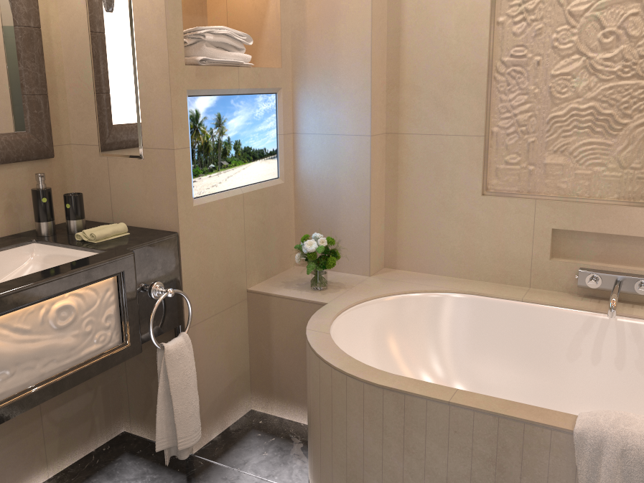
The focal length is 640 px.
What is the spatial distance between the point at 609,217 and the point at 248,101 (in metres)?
1.44

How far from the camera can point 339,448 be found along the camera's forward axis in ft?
6.32

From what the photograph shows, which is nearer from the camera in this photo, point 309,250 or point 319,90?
point 309,250

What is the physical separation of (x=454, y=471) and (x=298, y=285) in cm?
112

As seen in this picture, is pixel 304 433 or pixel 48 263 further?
pixel 304 433

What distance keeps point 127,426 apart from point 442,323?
51.8 inches

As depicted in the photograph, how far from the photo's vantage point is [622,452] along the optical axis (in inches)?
56.5

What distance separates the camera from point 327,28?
258cm

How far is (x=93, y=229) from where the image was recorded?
2.08 m

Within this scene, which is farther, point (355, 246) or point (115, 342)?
point (355, 246)

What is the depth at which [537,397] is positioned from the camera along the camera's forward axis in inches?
92.5

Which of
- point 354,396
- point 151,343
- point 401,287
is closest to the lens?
point 354,396

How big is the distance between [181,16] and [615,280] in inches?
71.2

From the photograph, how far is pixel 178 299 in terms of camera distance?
2213mm

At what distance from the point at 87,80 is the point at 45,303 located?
2.99 feet

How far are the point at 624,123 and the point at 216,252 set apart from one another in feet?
5.12

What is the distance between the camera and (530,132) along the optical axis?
2.45 m

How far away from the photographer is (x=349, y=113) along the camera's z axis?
262 centimetres

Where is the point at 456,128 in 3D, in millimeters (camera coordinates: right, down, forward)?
(546, -456, 2563)

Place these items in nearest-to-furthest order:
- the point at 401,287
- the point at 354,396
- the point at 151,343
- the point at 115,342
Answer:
the point at 354,396 < the point at 115,342 < the point at 151,343 < the point at 401,287

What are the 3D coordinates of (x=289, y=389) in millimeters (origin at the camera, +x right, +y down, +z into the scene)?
(-131, 599, 2590)

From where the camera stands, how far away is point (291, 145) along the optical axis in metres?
2.76

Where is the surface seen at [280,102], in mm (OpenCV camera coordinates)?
(-175, -581, 2662)
